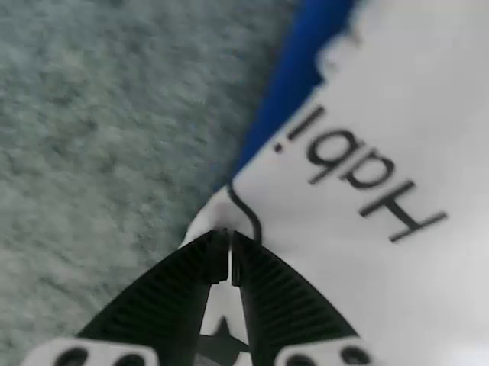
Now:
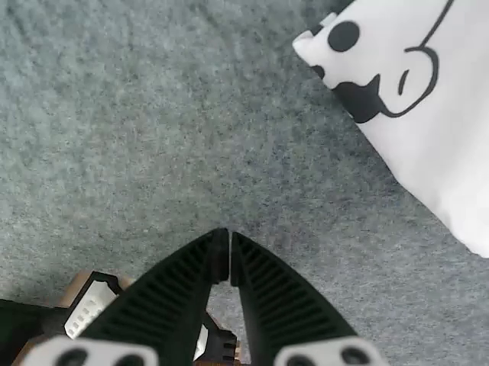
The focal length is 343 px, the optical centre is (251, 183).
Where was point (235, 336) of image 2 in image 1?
out of view
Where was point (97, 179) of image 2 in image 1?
out of view
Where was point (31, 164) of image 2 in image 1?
out of view
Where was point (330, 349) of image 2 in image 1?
on the gripper
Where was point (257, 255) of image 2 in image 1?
on the gripper
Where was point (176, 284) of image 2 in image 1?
on the gripper
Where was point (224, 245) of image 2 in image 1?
on the gripper
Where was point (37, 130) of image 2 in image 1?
out of view
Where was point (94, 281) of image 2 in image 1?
out of view
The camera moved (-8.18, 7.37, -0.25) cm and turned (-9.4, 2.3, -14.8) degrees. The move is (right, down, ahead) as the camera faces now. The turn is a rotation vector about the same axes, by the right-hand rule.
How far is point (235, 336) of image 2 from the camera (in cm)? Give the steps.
Match in image 1: out of view, so can't triangulate
Depth by eye ≈ 28.0 cm
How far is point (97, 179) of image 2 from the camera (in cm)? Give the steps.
Match in image 1: out of view, so can't triangulate
Depth by eye ≈ 21.2 cm
